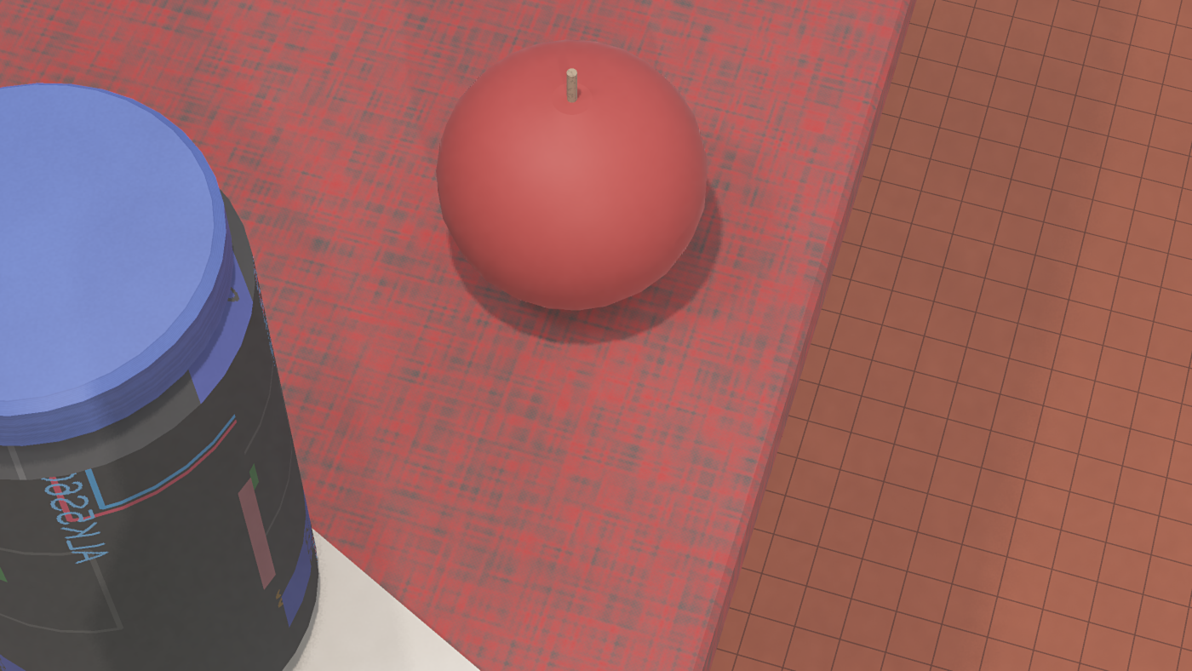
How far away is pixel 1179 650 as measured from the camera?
122.6 centimetres

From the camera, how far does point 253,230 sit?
0.612 metres

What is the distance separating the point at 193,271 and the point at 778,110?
0.254 metres

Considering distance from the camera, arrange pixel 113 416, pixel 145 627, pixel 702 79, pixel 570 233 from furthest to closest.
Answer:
pixel 702 79, pixel 570 233, pixel 145 627, pixel 113 416

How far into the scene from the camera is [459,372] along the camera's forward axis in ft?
1.931

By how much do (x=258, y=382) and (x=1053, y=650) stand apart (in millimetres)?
850

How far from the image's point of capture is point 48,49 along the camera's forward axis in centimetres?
64.4

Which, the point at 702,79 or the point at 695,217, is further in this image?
the point at 702,79

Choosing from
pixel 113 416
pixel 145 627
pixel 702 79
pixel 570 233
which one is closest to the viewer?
pixel 113 416

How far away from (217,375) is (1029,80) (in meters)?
1.072

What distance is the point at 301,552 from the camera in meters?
0.521

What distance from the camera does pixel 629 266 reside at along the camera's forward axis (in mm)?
562

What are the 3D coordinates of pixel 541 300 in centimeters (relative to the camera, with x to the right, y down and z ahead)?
(-1.4, -0.9, 57.2)

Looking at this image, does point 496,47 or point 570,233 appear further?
point 496,47

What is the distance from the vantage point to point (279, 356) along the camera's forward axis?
1.938 feet

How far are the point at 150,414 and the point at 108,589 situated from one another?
5.5 cm

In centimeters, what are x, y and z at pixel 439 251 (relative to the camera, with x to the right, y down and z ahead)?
(-4.2, -2.2, 60.8)

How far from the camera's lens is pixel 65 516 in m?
0.432

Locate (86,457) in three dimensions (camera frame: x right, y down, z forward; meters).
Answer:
(-0.094, 0.022, 0.419)

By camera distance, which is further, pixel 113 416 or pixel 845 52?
pixel 845 52

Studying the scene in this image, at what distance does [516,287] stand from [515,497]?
53 millimetres

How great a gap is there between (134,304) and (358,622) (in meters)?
0.157

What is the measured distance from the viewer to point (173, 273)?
41.8cm
